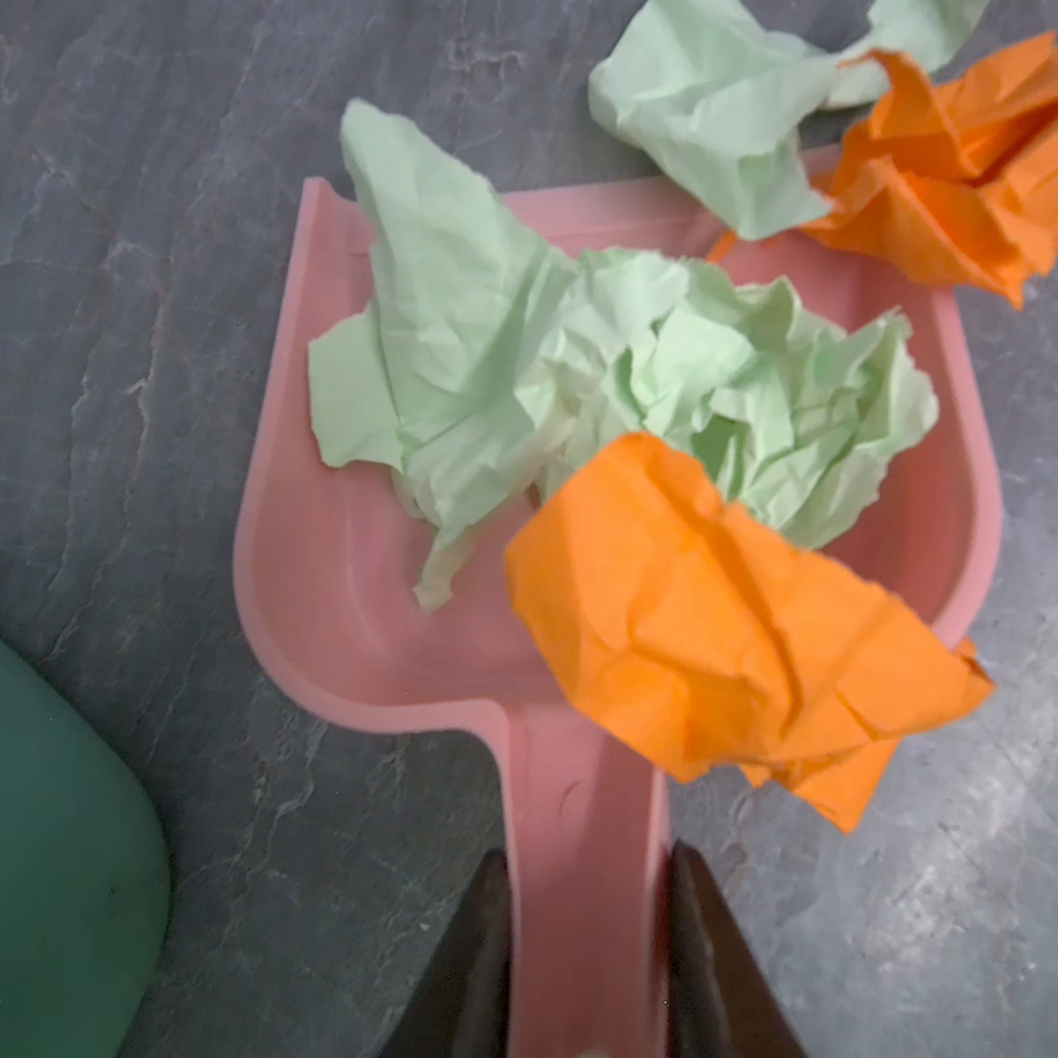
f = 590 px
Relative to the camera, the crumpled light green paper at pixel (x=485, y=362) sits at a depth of 13 centimeters.
